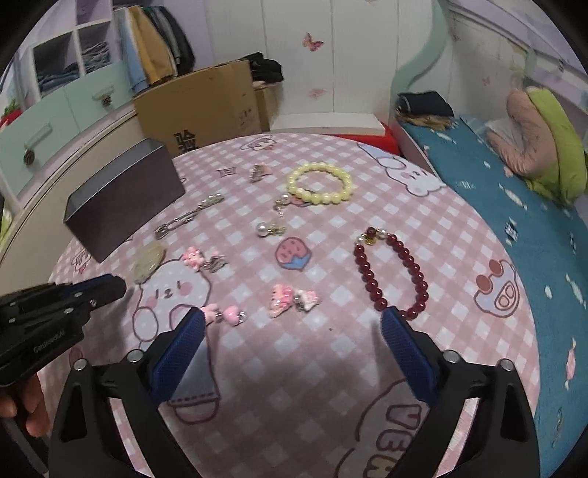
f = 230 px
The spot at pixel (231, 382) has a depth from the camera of one hundred fourteen millimetres.
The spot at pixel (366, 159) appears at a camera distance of two hundred fifty-four millimetres.
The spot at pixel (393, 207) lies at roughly one hundred ninety-four millimetres from the camera.
